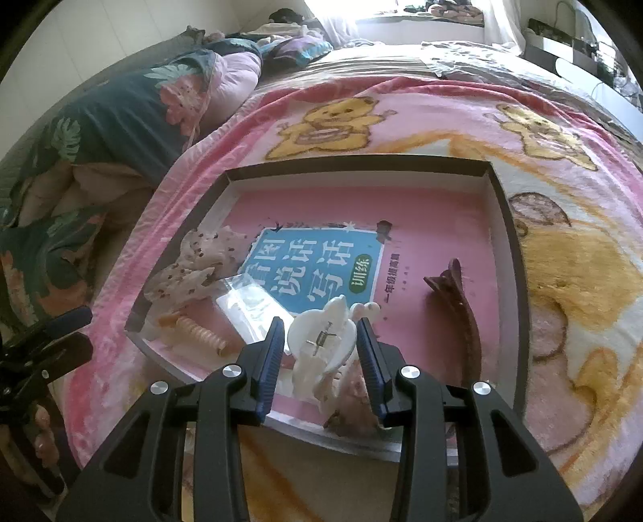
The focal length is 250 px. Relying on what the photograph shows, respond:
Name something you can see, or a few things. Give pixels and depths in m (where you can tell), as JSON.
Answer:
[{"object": "spotted cream scrunchie", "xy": [193, 264], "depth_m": 0.206}, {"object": "clear plastic packet", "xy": [253, 309]}, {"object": "beige spiral hair clip", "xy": [201, 333], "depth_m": 0.174}, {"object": "shallow dark-rimmed box", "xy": [362, 162], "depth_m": 0.223}]

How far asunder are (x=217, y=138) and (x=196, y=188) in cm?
15.3

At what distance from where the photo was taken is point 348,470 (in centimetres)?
10.8

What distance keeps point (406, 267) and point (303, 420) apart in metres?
0.129

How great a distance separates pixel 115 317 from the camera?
0.246 metres

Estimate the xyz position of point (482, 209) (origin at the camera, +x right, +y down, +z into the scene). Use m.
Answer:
(0.147, -0.050, 0.183)

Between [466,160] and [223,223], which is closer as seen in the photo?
[466,160]

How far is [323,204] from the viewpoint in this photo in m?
0.243

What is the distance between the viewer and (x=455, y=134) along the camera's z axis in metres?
0.266

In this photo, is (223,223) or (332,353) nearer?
(332,353)

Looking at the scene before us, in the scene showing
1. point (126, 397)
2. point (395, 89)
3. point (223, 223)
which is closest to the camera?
point (126, 397)

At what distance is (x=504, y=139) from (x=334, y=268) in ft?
1.012

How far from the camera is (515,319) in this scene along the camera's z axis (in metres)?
0.110

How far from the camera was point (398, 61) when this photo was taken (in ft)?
2.005

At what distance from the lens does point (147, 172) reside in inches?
13.40

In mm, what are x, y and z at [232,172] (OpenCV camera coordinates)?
(-108, -116, 281)

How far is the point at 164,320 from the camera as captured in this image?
0.186 metres

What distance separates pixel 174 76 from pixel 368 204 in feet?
1.590
